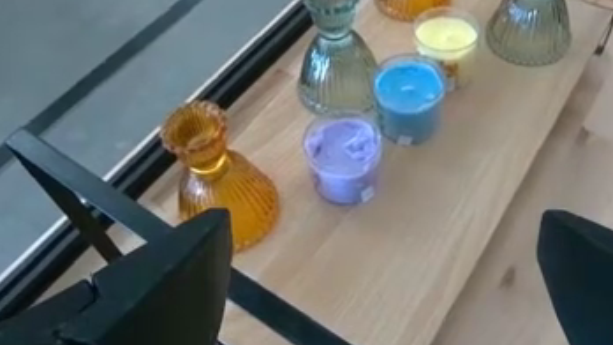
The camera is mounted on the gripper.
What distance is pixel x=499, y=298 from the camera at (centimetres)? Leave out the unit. 38.3
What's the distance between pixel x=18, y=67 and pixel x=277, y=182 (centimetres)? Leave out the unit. 180.7
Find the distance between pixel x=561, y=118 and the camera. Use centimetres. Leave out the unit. 46.2
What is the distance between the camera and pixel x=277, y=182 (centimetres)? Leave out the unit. 40.8
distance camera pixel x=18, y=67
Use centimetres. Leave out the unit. 191.3
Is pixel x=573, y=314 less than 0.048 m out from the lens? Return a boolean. false
